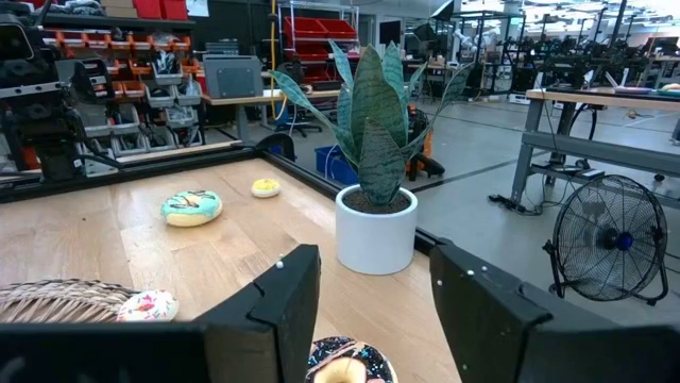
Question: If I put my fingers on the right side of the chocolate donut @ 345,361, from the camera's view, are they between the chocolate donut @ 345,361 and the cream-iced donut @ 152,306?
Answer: no

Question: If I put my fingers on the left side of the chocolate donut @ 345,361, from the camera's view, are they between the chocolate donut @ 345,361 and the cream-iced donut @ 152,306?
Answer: yes

